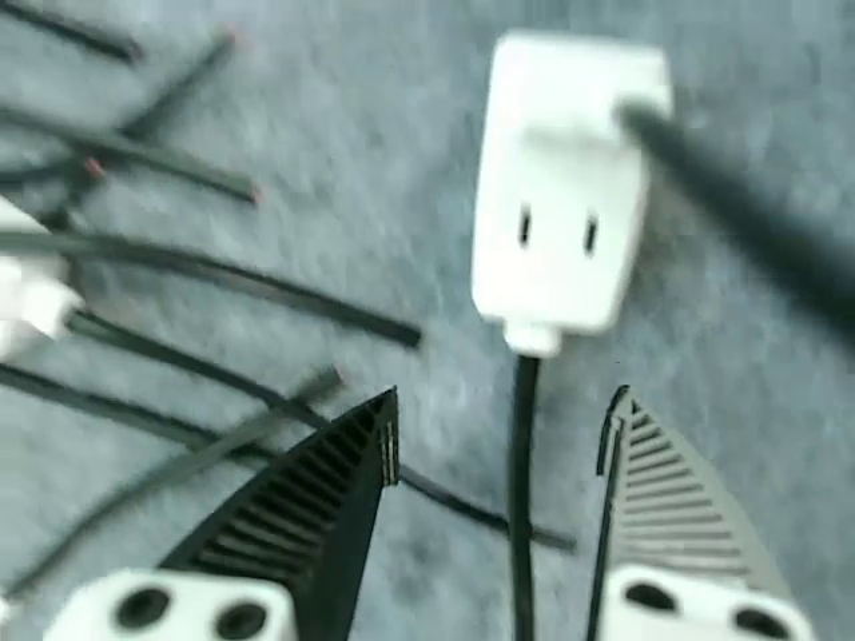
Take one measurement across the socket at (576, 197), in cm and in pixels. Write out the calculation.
Actual span ~ 3.0 cm
Endpoints: (477, 186), (646, 206)
Span in the image = sqrt((646 - 477)**2 + (206 - 186)**2) = 170 px
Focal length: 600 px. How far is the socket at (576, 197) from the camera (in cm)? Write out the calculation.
Distance = focal length * actual span / span in the image = 600 * 3.0 / 170 = 10.6 cm
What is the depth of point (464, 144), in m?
0.13
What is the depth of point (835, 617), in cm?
14.5
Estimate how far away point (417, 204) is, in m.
0.13
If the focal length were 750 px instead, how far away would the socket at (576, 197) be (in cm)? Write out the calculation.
Distance = focal length * actual span / span in the image = 750 * 3.0 / 170 = 13.2 cm
